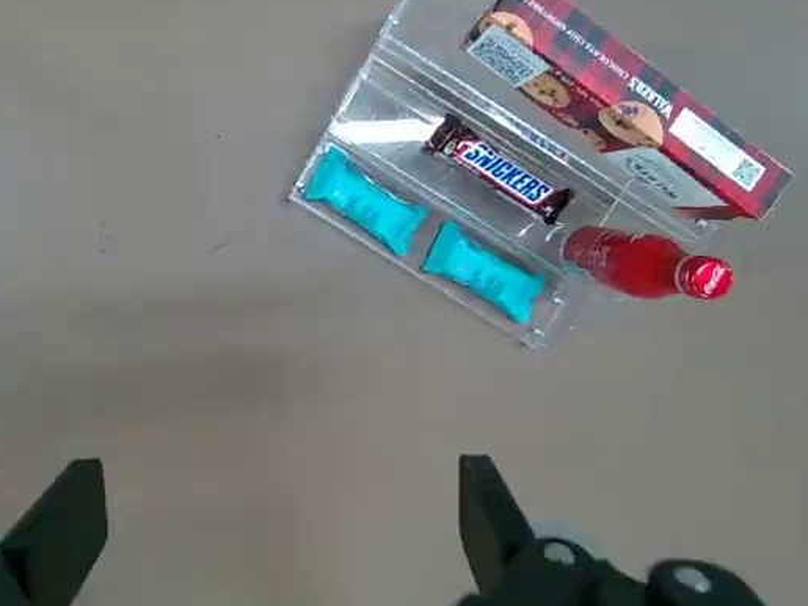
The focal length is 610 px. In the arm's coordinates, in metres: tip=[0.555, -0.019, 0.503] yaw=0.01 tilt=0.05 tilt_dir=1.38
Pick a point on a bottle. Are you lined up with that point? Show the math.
Bottle: at (648, 266)
Going straight down, the gripper lands at: (310, 265)
Offset right in the image ~ 0.251 m
Offset up in the image ~ 0.017 m
Image right, in the arm's axes = (cos(yaw), sin(yaw)) = (cos(0.01), sin(0.01)) = (1.000, 0.010)
Image up, in the arm's axes = (-sin(yaw), cos(yaw)) = (-0.010, 1.000)
Move = offset right * image right + offset up * image up = 0.251 * (1.000, 0.010) + 0.017 * (-0.010, 1.000) = (0.251, 0.020) m
Goal = tip + move = (0.555, -0.019) + (0.251, 0.020) = (0.806, 0.001) m
Distance to move = sqrt(0.251**2 + 0.020**2) = 0.252 m
Lined up (within 0.02 m)? 0.252 >= 0.02, so no
